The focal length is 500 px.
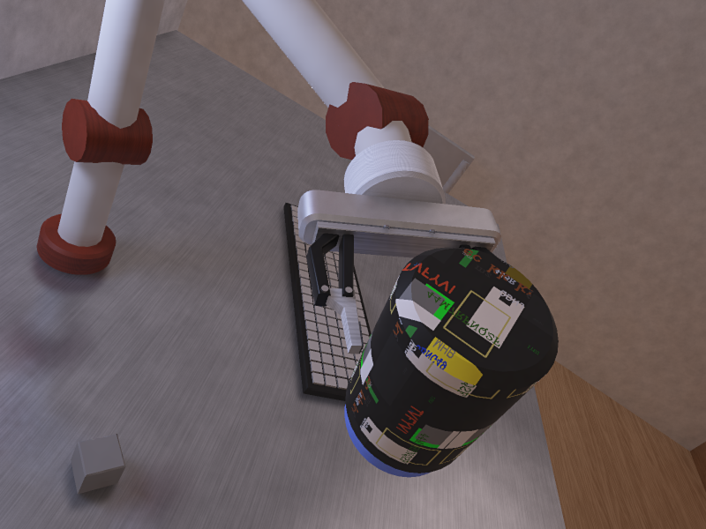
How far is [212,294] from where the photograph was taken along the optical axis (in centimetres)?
71.3

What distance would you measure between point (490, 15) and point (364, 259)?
176.7 cm

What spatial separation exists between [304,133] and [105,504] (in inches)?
40.30

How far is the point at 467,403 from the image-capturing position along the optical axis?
0.765 feet

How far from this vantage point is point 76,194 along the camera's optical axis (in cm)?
56.8

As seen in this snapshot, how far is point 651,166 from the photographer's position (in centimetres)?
232.5

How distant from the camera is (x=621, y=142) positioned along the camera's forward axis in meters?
2.316

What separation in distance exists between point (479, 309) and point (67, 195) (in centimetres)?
52.4

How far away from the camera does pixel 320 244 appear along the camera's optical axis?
1.086ft

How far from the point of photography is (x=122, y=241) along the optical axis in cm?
70.1

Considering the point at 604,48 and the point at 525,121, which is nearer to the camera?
the point at 604,48

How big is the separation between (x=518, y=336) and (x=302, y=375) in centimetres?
47.9

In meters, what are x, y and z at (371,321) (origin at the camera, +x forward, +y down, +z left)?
(0.855, 0.097, -0.031)

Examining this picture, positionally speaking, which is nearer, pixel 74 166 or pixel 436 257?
pixel 436 257

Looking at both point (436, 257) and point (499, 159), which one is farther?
point (499, 159)

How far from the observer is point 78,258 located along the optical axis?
601mm

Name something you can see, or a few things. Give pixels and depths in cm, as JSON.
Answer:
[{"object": "block", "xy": [97, 463], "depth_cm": 44.2}, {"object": "jar", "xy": [446, 360], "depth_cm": 22.2}]

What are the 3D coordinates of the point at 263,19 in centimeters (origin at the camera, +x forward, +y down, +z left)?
(43.1, -21.0, 7.7)
